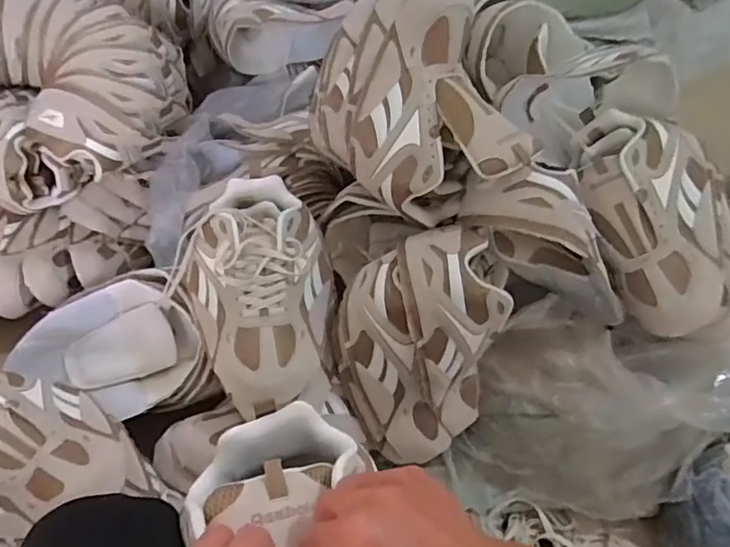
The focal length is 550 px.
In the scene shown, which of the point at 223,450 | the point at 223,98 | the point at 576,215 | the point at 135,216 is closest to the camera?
the point at 223,450

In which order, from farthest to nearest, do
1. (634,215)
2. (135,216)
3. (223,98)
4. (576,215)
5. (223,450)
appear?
(223,98) → (135,216) → (634,215) → (576,215) → (223,450)

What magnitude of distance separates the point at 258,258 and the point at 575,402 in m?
0.414

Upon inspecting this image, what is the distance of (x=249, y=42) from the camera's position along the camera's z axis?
991 millimetres

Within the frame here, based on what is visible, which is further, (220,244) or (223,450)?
(220,244)

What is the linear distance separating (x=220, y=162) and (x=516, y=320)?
521mm

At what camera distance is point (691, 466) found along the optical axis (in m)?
0.658

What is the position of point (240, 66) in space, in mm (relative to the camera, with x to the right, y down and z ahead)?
(-229, -378, 994)

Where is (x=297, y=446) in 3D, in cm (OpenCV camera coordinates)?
(-4.8, 12.2, 38.4)

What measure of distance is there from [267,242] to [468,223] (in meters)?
0.225

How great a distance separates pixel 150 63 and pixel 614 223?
2.053 ft

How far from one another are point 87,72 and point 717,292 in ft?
2.607

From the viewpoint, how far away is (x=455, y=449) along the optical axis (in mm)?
716

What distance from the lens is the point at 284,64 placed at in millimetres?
985

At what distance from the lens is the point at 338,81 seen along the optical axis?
657mm

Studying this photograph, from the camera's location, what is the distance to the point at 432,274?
1.887 ft

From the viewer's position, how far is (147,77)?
719 millimetres

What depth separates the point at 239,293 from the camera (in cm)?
59.5

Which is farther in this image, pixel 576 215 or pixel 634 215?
pixel 634 215

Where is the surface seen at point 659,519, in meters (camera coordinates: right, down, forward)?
(0.386, 0.323, 0.733)

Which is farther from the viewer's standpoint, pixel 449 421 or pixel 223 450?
pixel 449 421

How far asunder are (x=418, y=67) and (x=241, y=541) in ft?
1.602

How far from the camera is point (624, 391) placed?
0.625m
